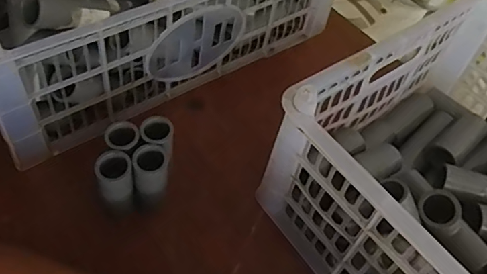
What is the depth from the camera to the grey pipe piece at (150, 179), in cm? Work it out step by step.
Edges: (150, 144), (150, 207)
Actual span across the view ≈ 5.5 cm
Apparent span = 207 - 144 = 63 px
Focal length ≈ 450 px
Depth = focal length · actual span / apparent span = 450 · 5.5 / 63 = 39.3 cm
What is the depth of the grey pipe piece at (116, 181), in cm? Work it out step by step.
Edges: (112, 149), (117, 213)
Actual span across the view ≈ 5.3 cm
Apparent span = √((117 - 112)² + (213 - 149)²) = 64 px
Depth = focal length · actual span / apparent span = 450 · 5.3 / 64 = 37.3 cm
